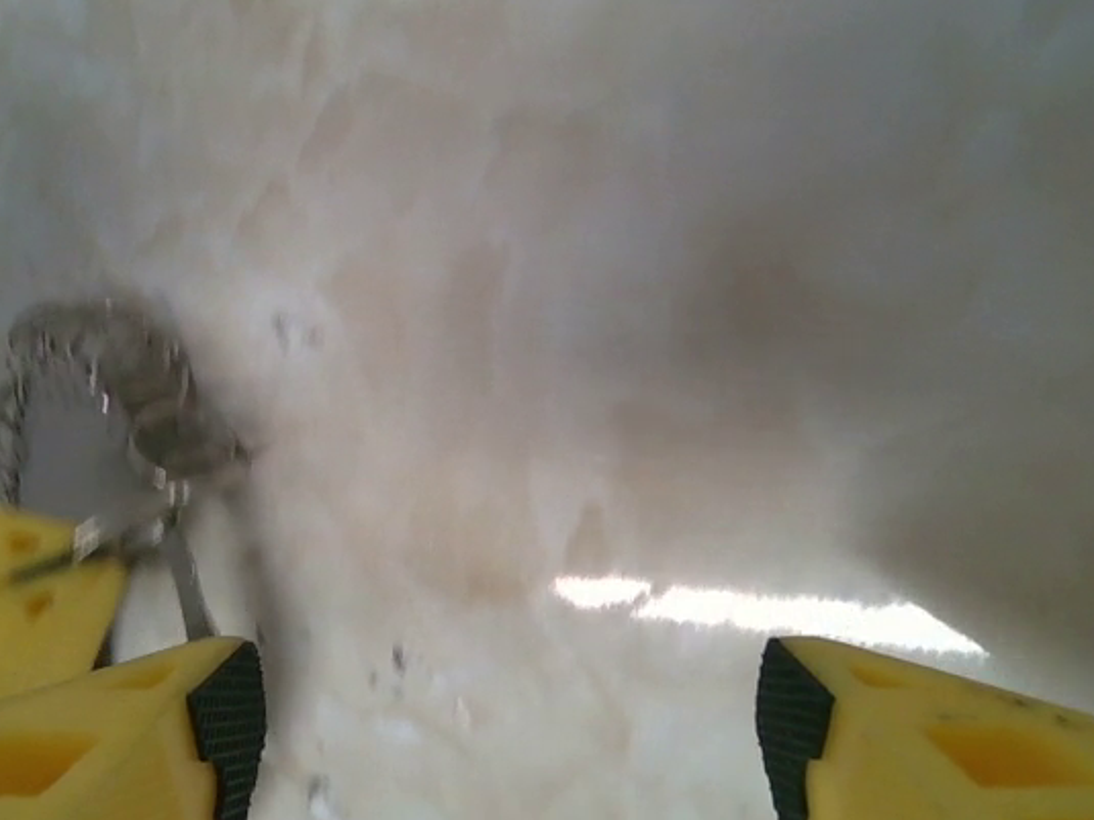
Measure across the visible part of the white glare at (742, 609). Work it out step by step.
Physical span: about 6.2 cm
Opposite edges: (552, 590), (957, 631)
Span in the image = sqrt((957 - 552)^2 + (631 - 590)^2) = 407 px
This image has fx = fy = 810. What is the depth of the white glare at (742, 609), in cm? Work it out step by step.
Depth = focal length * physical span / span in the image = 810 * 6.2 / 407 = 12.3 cm
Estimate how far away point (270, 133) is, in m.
0.16
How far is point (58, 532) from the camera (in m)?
0.16
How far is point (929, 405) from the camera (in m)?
0.10
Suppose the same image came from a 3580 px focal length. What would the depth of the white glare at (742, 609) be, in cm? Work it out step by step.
Depth = focal length * physical span / span in the image = 3580 * 6.2 / 407 = 54.5 cm
